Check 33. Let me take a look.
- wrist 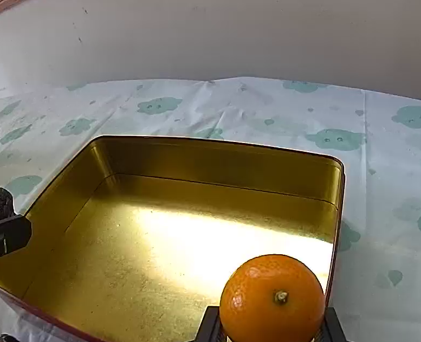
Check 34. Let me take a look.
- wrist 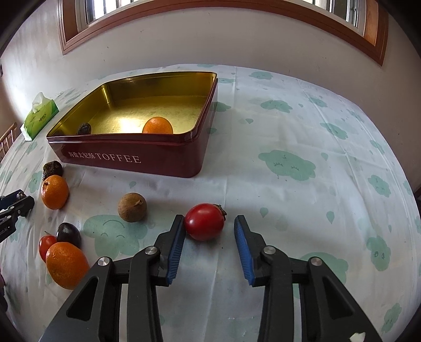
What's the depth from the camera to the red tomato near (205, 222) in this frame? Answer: From where the picture was taken, the red tomato near (205, 222) is about 0.107 m away.
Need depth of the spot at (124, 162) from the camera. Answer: The estimated depth of the spot at (124, 162) from the camera is 0.151 m.
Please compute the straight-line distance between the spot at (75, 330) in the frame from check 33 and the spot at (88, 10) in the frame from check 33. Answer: The distance of the spot at (75, 330) in the frame from check 33 from the spot at (88, 10) in the frame from check 33 is about 0.690 m.
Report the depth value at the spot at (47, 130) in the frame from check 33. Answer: The range from the camera to the spot at (47, 130) in the frame from check 33 is 0.485 m.
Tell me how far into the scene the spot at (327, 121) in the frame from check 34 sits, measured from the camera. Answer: The depth of the spot at (327, 121) in the frame from check 34 is 0.238 m.
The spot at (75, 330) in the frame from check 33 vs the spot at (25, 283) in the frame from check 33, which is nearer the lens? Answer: Of the spot at (75, 330) in the frame from check 33 and the spot at (25, 283) in the frame from check 33, the lower depth value goes to the spot at (75, 330) in the frame from check 33.
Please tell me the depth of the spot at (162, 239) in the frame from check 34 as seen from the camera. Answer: The distance between the lens and the spot at (162, 239) in the frame from check 34 is 0.087 m.
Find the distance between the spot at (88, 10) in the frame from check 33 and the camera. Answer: Relative to the camera, the spot at (88, 10) in the frame from check 33 sits at a depth of 0.649 m.
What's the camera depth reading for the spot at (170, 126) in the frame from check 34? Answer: Relative to the camera, the spot at (170, 126) in the frame from check 34 sits at a depth of 0.166 m.
